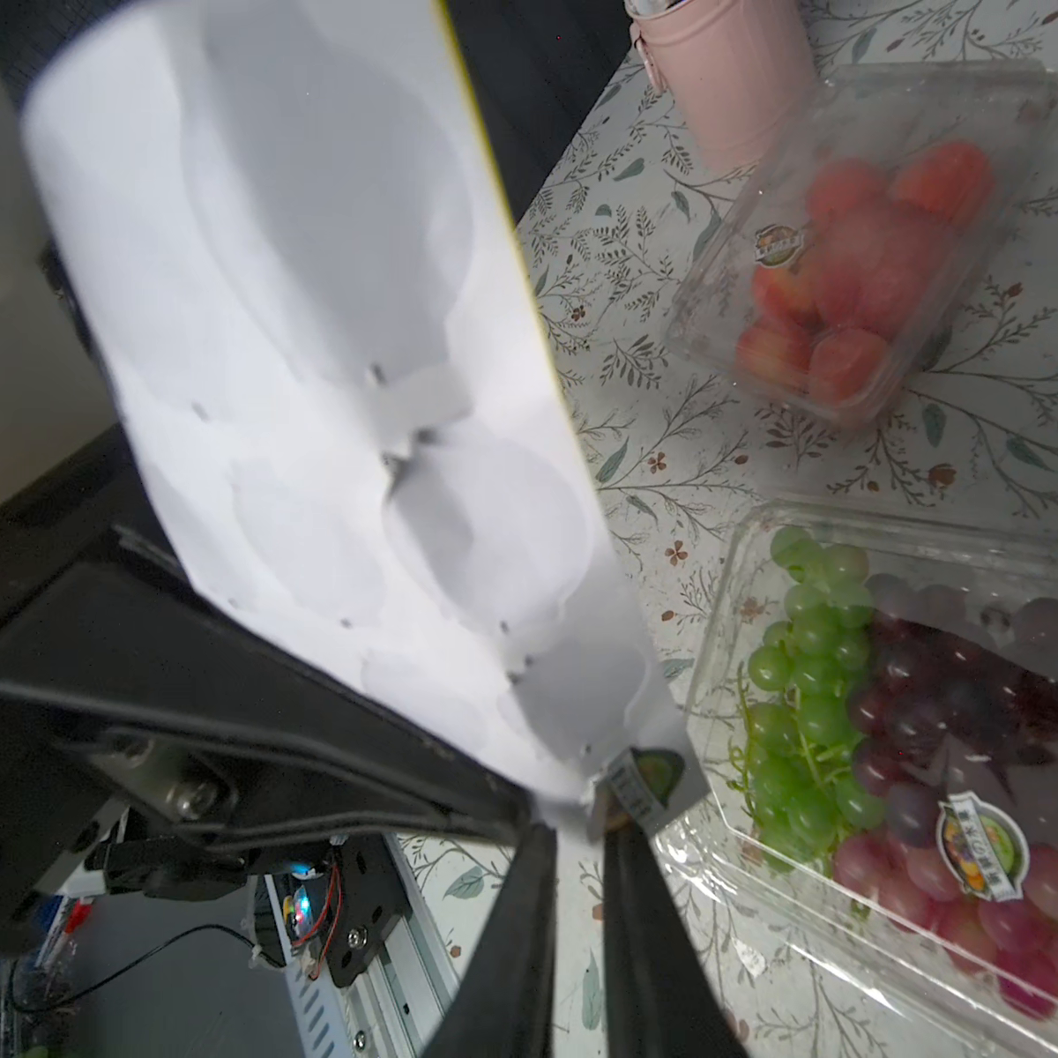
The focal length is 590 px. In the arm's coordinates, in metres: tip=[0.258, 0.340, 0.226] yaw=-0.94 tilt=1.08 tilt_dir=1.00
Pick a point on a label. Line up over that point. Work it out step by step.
Label: at (981, 843)
Where the gripper would land: (850, 866)
Gap right in the picture ~ 0.048 m
Gap up in the picture ~ 0.005 m
Picture right, in the arm's axes = (cos(yaw), sin(yaw)) = (cos(-0.94), sin(-0.94)) = (0.590, -0.808)
Picture up, in the arm's axes = (-sin(yaw), cos(yaw)) = (0.808, 0.590)
Move = gap right * picture right + gap up * picture up = 0.048 * (0.590, -0.808) + 0.005 * (0.808, 0.590) = (0.032, -0.036) m
New position = tip + move = (0.258, 0.340) + (0.032, -0.036) = (0.290, 0.304) m
Length of the move = sqrt(0.032**2 + (-0.036)**2) = 0.048 m
Already lined up (within 0.02 m)? 0.048 >= 0.02, so no
